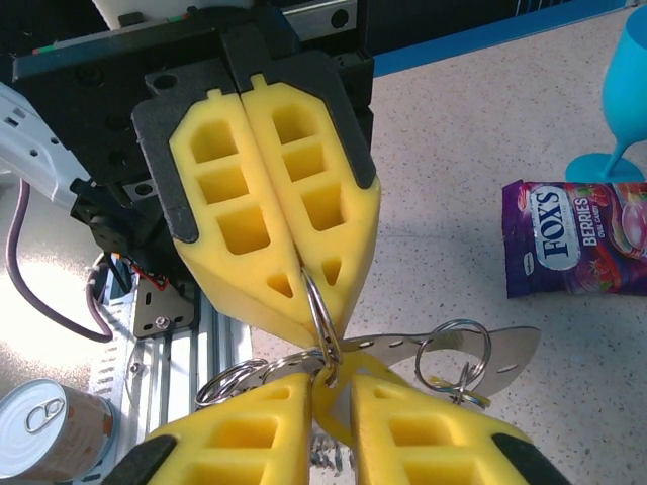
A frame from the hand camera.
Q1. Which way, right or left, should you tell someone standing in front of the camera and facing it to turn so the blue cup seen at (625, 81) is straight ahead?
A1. left

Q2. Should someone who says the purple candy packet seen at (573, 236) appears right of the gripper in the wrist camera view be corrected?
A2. no

